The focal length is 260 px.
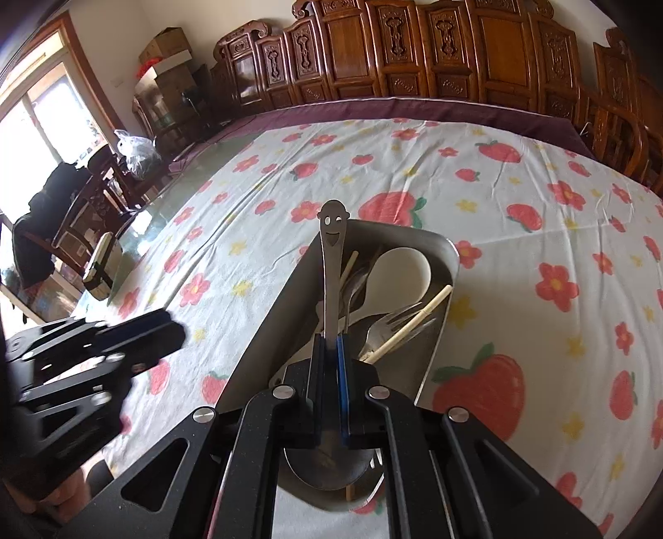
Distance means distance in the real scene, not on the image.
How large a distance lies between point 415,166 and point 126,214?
138.8 cm

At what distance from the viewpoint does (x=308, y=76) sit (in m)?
0.994

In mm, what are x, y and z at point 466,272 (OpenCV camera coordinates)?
(129, -7, 217)

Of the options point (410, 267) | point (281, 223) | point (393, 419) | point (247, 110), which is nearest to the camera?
point (393, 419)

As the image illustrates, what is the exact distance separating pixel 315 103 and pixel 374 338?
1249mm

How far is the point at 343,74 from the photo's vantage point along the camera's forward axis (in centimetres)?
91.7

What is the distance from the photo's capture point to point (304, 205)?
0.343 meters

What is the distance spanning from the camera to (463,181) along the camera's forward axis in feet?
0.952

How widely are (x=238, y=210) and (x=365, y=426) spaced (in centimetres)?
39.5

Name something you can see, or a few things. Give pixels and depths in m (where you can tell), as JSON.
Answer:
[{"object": "metal tray", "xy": [450, 253], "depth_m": 0.179}, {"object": "smiley-face handle", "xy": [332, 249], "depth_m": 0.144}, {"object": "small box", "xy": [100, 265]}, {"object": "metal fork", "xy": [383, 326], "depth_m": 0.181}, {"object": "plastic bag", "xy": [137, 151], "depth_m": 1.170}, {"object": "white spoon", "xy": [400, 270], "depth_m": 0.207}]

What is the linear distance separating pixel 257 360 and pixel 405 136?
1.426 feet

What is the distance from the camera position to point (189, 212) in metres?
0.453

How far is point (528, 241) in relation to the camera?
0.697 ft

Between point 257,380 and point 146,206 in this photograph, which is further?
point 146,206

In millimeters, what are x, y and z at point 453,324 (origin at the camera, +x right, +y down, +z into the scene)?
(103, 37, 194)

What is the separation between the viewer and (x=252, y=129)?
106.2cm

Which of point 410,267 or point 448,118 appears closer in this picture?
point 410,267

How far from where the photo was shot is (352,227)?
0.727 ft
